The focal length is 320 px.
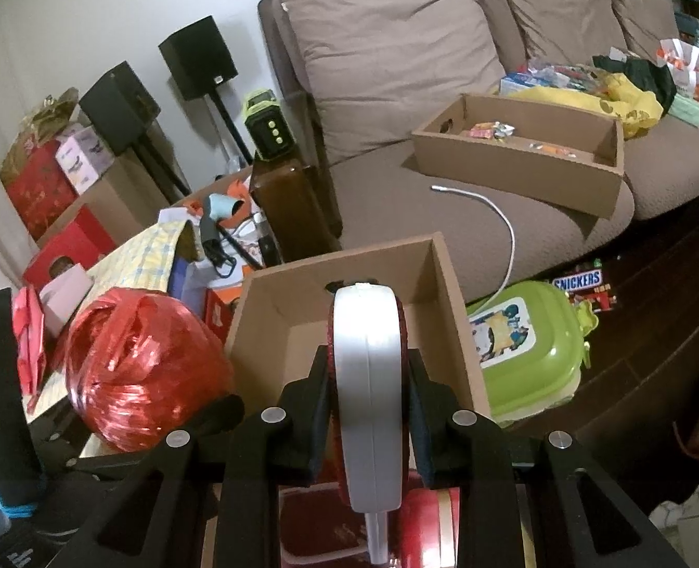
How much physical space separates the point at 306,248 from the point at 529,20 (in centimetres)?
96.1

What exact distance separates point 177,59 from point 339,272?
810mm

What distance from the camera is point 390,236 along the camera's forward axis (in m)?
0.499

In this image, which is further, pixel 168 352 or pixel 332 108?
pixel 332 108

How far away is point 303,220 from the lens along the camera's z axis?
1.432 feet

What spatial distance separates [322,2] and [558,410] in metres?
1.117

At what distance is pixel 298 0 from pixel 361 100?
349mm

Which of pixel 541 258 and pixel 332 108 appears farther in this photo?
pixel 332 108

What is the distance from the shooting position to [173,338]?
125mm

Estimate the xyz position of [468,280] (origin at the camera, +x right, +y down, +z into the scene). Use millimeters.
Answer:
(181, -4, 465)

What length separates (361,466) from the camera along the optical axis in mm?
101

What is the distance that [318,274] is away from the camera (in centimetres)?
38.7

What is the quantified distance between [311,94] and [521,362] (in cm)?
79.5

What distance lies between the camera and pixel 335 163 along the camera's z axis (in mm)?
728

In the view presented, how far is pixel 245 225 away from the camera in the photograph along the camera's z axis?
0.682 m

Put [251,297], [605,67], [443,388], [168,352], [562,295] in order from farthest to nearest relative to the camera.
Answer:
[605,67] → [562,295] → [251,297] → [168,352] → [443,388]

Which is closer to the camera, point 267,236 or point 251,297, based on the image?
point 251,297

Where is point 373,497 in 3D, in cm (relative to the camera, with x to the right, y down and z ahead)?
(0.8, 8.2, 10.2)

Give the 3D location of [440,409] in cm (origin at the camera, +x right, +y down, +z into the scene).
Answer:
(2.6, 3.6, 8.5)

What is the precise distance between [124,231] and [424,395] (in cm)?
93.1

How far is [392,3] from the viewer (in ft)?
1.837

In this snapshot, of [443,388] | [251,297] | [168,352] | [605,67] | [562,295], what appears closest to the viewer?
[443,388]

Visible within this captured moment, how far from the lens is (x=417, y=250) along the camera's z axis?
35.2 cm
